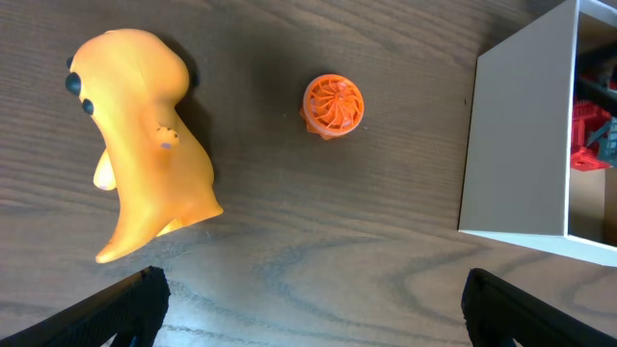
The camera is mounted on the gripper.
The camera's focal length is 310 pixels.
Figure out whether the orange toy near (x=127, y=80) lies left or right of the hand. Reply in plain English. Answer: Aligning the TCP with the orange toy near (x=127, y=80) requires a shift to the left.
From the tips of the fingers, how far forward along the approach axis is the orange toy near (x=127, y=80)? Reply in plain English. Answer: Moving straight along its axis, the tool tip reaches the level of the orange toy near (x=127, y=80) after 4.8 inches.
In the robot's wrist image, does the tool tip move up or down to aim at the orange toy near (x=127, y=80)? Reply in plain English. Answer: In the camera picture, the vertical way to aim at the orange toy near (x=127, y=80) is up.
